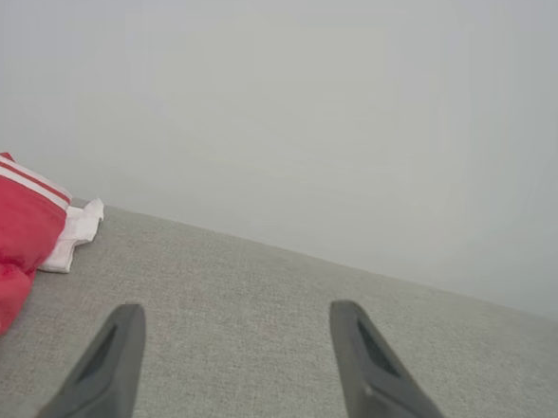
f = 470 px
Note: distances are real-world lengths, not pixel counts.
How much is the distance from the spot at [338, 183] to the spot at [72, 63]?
Approximately 34.1 centimetres.
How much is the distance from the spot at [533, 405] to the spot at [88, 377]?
Approximately 35.0 centimetres.
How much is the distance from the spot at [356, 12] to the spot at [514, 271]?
Approximately 42.2 centimetres.
